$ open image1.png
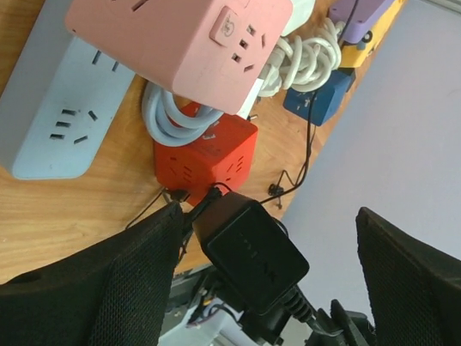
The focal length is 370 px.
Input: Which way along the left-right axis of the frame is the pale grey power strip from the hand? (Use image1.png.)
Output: left
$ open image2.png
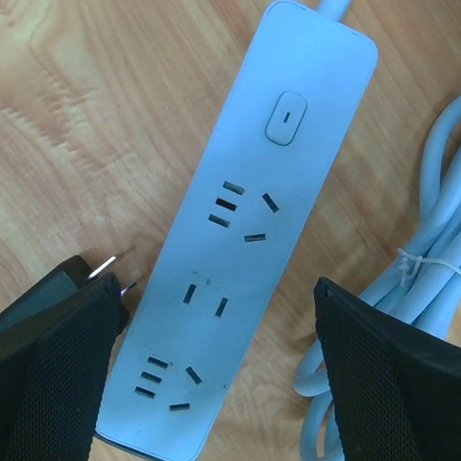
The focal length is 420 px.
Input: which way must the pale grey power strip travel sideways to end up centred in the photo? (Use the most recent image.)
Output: left
